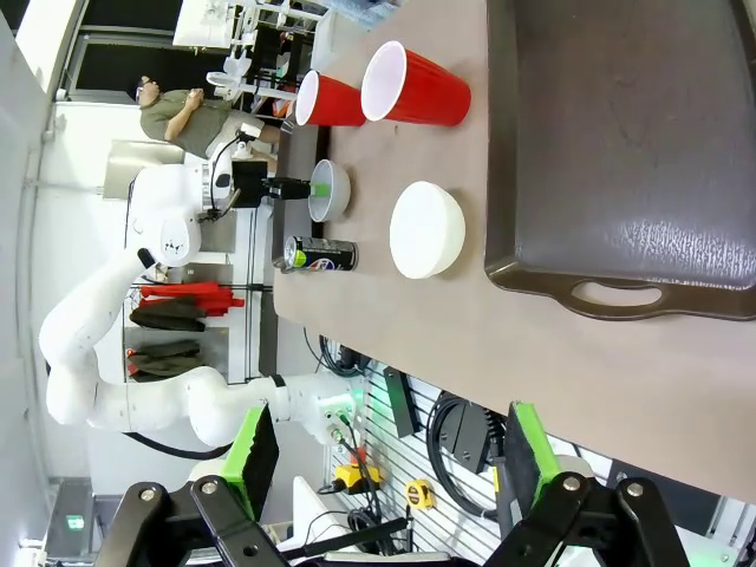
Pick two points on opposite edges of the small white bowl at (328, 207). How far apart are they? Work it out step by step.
Actual size ≈ 10.7 cm
Edges: (329, 161), (329, 220)
Apparent size = 220 - 161 = 59 px
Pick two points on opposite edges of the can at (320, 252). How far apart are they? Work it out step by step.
Actual size ≈ 5.1 cm
Edges: (320, 270), (321, 239)
Apparent size = √((321 - 320)² + (270 - 239)²) = 31 px
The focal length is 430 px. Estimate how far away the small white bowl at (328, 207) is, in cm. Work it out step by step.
Distance from the camera = focal length · actual size / apparent size = 430 · 10.7 / 59 = 78.0 cm
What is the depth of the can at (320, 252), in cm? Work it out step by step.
Distance from the camera = focal length · actual size / apparent size = 430 · 5.1 / 31 = 70.7 cm
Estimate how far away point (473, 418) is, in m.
0.655
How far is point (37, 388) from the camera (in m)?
2.997
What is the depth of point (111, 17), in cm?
226.0
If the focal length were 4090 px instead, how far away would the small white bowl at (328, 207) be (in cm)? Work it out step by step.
Distance from the camera = focal length · actual size / apparent size = 4090 · 10.7 / 59 = 741.7 cm
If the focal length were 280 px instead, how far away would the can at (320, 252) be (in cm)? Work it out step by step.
Distance from the camera = focal length · actual size / apparent size = 280 · 5.1 / 31 = 46.1 cm
